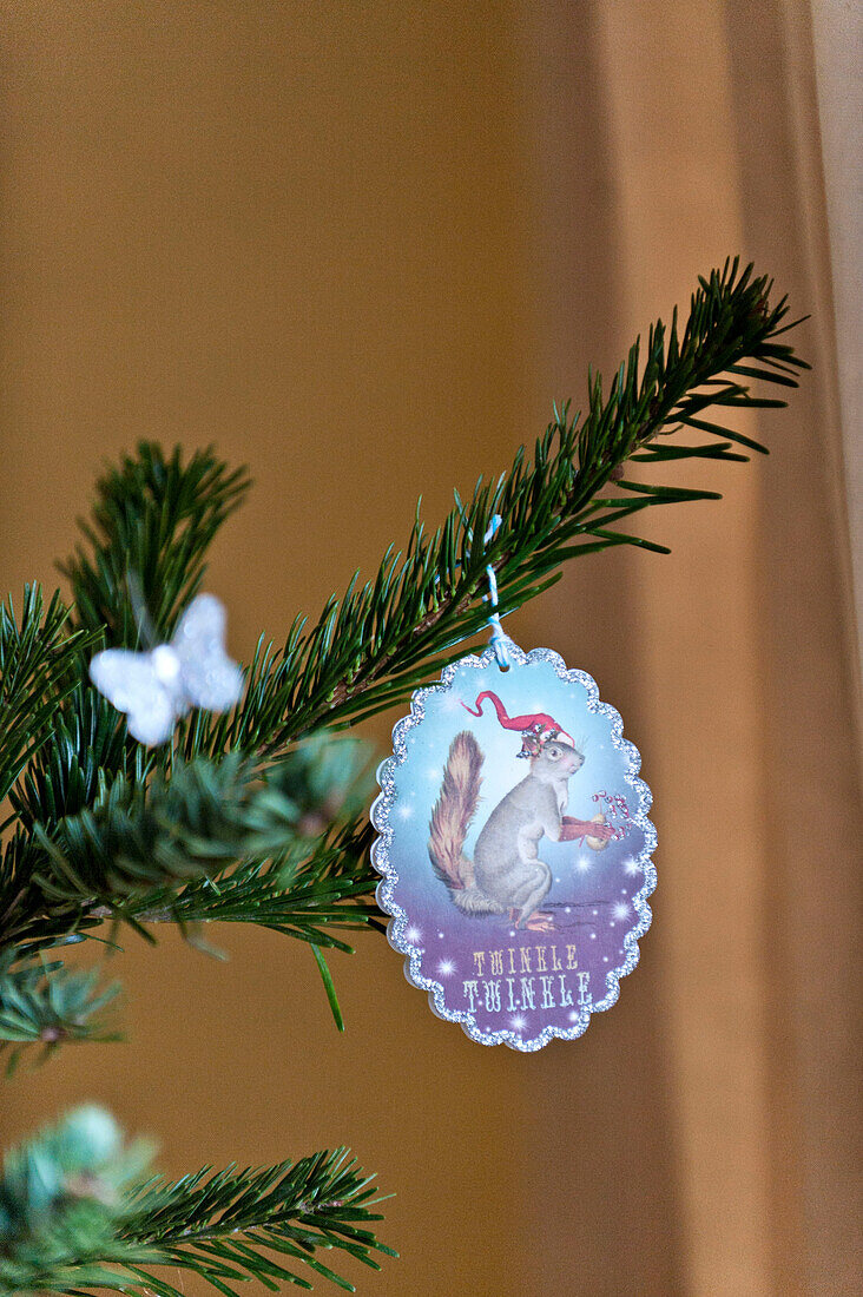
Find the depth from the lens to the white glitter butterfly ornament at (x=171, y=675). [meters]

0.272 m

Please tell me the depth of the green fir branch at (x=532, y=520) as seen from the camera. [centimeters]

33.6 cm

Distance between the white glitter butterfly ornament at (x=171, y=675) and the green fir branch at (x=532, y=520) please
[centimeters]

10.7 cm

